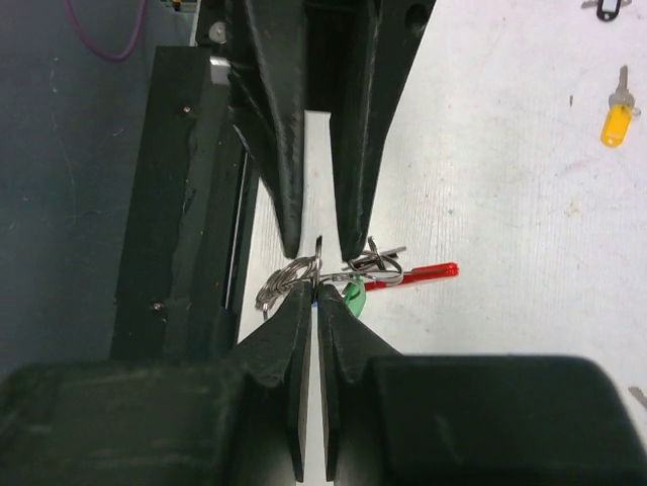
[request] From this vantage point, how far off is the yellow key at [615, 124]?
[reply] about 0.431 m
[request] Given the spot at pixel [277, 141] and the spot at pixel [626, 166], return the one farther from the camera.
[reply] the spot at pixel [626, 166]
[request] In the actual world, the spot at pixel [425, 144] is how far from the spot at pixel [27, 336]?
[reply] about 0.529 m
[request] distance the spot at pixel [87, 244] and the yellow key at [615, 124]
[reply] about 0.626 m
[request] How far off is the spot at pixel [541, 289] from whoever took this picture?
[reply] about 0.418 m
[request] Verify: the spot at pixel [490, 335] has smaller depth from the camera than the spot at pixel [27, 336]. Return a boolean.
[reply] true
